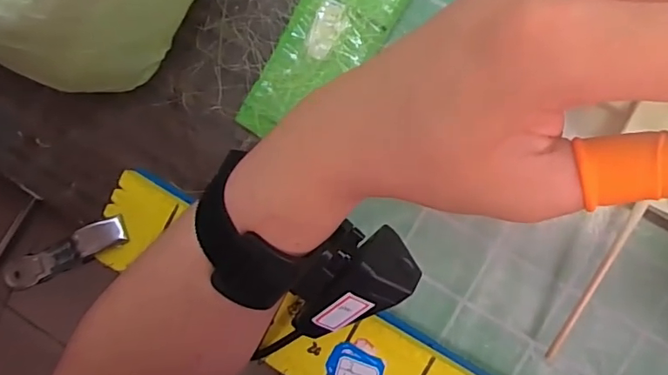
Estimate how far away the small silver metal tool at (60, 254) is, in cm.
35.7
